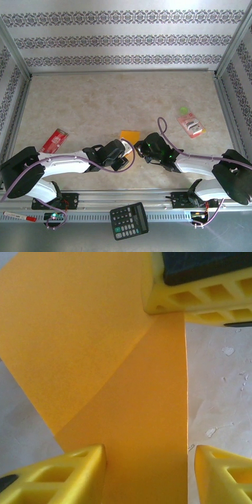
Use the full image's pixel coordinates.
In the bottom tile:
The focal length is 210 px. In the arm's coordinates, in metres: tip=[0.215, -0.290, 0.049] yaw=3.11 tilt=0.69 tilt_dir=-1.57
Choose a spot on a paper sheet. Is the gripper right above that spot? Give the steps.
Paper sheet: at (116, 383)
Going straight down, the gripper lands at: (150, 455)
Offset right in the image ≈ -0.016 m
Offset up in the image ≈ 0.032 m
Image right, in the arm's axes = (cos(yaw), sin(yaw)) = (cos(3.11), sin(3.11)) = (-1.000, 0.032)
Image up, in the arm's axes = (-sin(yaw), cos(yaw)) = (-0.032, -1.000)
Move = offset right · image right + offset up · image up = -0.016 · (-1.000, 0.032) + 0.032 · (-0.032, -1.000) = (0.015, -0.033) m
Goal = tip + move = (0.215, -0.290) + (0.015, -0.033) = (0.230, -0.323) m
Length of the move = √(0.015² + (-0.033)²) = 0.036 m
Lined up (within 0.02 m)? 0.036 ≥ 0.02, so no
